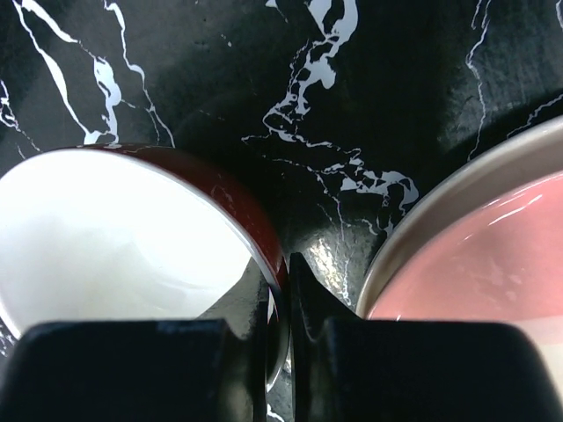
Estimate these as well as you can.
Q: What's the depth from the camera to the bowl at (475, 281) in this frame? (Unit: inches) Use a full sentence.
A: Along the camera's viewing axis, the bowl at (475, 281) is 5 inches out.
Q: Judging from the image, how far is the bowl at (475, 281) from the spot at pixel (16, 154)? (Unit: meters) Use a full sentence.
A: The bowl at (475, 281) and the spot at pixel (16, 154) sit about 0.24 meters from each other.
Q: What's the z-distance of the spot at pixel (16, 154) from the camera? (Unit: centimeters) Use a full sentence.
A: The z-distance from the camera to the spot at pixel (16, 154) is 19 centimeters.
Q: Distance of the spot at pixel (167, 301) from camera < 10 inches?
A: yep
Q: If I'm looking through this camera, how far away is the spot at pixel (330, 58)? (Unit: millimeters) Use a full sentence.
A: Seen from the camera, the spot at pixel (330, 58) lies at a depth of 126 millimeters.
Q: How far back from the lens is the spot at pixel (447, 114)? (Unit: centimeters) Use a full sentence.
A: The range from the camera to the spot at pixel (447, 114) is 12 centimeters.
